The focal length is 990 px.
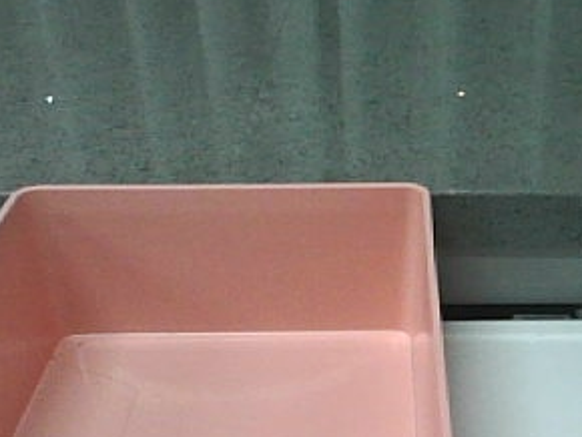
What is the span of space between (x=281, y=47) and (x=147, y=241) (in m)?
0.30

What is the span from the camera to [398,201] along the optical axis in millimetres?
571

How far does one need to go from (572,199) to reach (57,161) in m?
0.32

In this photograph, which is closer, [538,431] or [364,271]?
[538,431]

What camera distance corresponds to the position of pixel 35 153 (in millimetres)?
660

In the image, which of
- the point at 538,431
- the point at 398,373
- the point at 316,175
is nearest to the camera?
the point at 538,431

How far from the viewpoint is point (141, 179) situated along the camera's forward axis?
2.041 feet

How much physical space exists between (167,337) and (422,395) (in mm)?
193

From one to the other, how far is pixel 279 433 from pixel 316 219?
12.7 centimetres

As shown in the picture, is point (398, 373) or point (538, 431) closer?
point (538, 431)

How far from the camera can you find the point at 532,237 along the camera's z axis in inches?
23.48

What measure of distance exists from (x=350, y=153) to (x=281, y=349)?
5.38 inches

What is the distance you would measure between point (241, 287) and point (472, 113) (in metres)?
0.22

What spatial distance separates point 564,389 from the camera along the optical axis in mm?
556

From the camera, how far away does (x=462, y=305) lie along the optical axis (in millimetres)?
639

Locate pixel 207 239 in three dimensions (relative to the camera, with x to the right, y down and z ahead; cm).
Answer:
(-4.9, 1.3, 59.3)

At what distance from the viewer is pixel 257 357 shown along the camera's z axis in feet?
1.97

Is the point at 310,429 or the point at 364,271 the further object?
the point at 364,271

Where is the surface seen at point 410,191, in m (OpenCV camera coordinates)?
(0.069, -0.016, 0.569)

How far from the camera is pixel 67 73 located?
792 mm

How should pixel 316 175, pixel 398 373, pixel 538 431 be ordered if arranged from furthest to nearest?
pixel 316 175 → pixel 398 373 → pixel 538 431

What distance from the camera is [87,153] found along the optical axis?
65.8cm

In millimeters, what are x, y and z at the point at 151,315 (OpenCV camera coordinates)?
(-86, 61, 622)
